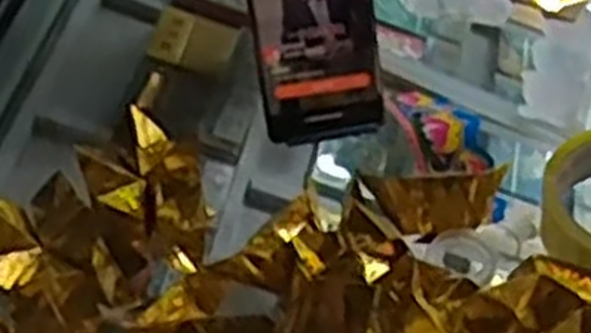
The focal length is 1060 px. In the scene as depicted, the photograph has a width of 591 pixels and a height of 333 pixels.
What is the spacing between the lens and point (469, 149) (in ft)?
2.068

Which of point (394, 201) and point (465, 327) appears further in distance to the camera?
point (394, 201)

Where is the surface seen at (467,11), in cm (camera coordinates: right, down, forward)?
(12.2, -11.0, 74.2)

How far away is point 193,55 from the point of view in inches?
31.06

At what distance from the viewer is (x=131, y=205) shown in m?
0.573

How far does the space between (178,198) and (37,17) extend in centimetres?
28.5

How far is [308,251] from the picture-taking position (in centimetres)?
58.4

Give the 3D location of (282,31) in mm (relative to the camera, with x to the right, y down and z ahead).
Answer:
(-7, -80, 636)

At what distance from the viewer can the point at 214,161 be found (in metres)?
0.732

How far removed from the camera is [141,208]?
57.4cm

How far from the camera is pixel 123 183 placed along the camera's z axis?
58.8 cm

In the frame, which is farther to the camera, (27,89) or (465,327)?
(27,89)

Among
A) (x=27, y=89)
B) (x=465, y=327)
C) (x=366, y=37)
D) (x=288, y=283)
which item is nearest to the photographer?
(x=465, y=327)

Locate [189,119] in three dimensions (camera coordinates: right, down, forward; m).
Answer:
(-0.074, -0.033, 0.757)

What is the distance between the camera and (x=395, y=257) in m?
0.554

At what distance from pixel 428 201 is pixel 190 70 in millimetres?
248

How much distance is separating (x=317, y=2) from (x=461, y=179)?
13.6 cm

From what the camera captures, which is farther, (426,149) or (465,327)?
(426,149)

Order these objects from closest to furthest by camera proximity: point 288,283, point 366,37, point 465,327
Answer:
point 465,327
point 288,283
point 366,37

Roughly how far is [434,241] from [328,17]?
14.9 cm

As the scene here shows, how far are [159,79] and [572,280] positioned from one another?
342 millimetres

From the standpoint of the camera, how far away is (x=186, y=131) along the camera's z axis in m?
0.752

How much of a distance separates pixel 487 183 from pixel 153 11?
0.327 metres
